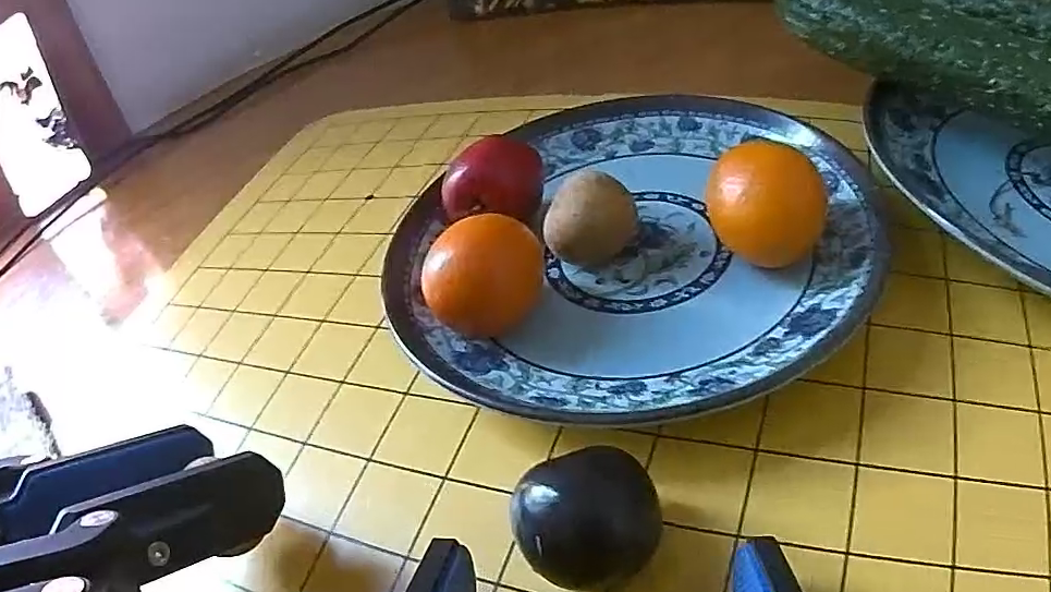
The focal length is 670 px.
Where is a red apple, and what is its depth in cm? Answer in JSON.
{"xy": [493, 178], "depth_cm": 19.1}
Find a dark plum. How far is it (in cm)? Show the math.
Position in the image: (584, 517)
Endpoints: (523, 554), (655, 488)
Span in pixels = sqrt((655 - 523)^2 + (554 - 488)^2) = 148 px
True span: about 2.8 cm
Depth = focal length * true span / span in pixels = 670 * 2.8 / 148 = 12.7 cm
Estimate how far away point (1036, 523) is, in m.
0.125
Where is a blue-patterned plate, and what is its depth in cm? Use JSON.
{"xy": [825, 327], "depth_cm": 15.6}
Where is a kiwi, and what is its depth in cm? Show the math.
Position in the image: (588, 215)
Endpoints: (566, 264), (618, 180)
Span in pixels = sqrt((618 - 566)^2 + (264 - 180)^2) = 99 px
True span: about 2.8 cm
Depth = focal length * true span / span in pixels = 670 * 2.8 / 99 = 18.9 cm
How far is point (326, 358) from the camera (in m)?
0.195
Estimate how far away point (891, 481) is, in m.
0.139
